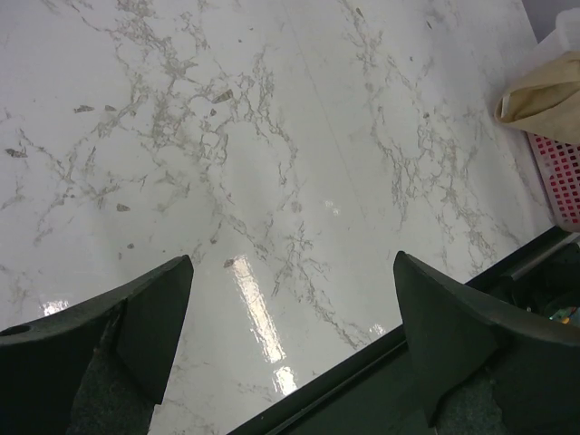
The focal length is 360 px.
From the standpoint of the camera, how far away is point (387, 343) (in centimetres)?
39.8

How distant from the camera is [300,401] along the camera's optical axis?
34.3cm

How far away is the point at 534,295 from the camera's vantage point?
50.7 centimetres

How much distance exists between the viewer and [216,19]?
37.2 cm

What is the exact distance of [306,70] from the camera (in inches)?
16.15

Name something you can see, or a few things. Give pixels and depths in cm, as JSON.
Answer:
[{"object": "desk", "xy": [272, 136], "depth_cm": 37.7}]

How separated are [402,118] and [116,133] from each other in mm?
341

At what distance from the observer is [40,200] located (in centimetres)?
27.8

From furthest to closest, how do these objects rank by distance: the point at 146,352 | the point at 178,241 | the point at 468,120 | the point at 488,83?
the point at 488,83 > the point at 468,120 > the point at 178,241 > the point at 146,352

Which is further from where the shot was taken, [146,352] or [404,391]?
[404,391]

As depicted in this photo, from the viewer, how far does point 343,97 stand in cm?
42.7

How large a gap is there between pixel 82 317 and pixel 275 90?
34.7 centimetres

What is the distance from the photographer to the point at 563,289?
0.494 metres

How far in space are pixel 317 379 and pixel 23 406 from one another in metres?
0.329

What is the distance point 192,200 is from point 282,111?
0.141 metres

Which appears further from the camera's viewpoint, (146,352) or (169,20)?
(169,20)

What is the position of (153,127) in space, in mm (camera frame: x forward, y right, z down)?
(325, -130, -85)

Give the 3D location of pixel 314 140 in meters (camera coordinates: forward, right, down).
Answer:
(0.399, 0.022, -0.089)
